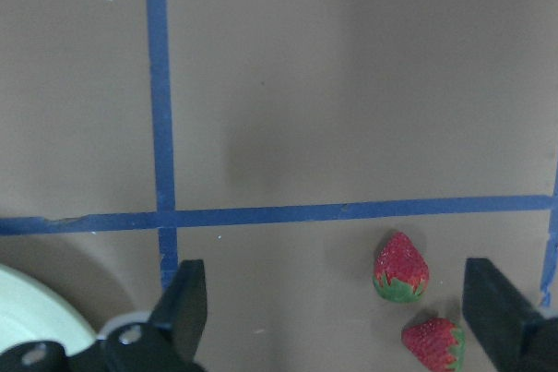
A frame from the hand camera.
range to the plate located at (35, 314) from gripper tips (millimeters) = 166
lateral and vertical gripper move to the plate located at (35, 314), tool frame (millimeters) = 150 to the left and 49 down
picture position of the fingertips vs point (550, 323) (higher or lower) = higher
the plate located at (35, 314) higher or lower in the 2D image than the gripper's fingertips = lower
